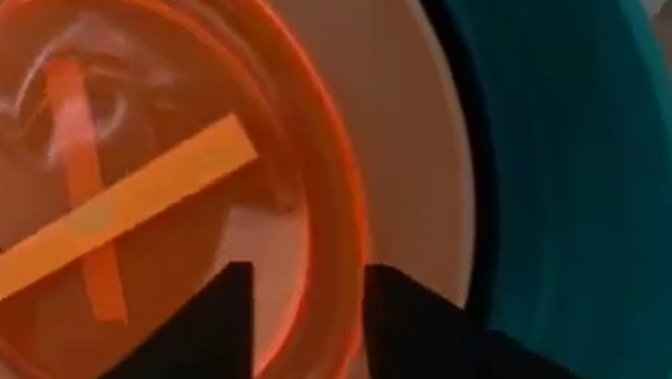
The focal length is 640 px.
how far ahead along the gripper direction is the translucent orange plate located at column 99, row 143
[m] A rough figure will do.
0.05 metres
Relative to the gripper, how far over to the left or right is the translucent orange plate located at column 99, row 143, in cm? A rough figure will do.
5 centimetres to the left
